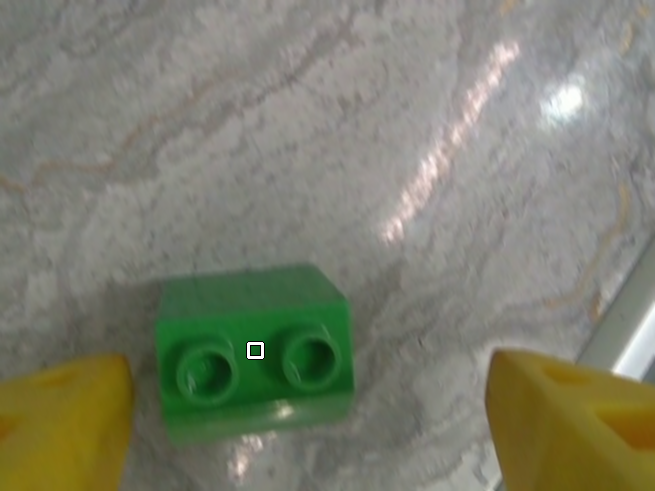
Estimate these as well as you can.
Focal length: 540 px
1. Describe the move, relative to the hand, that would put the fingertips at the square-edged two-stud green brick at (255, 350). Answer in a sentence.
To land the fingertips on the square-edged two-stud green brick at (255, 350), translate the gripper 0.8 cm left, 1.0 cm up and 0.4 cm back.
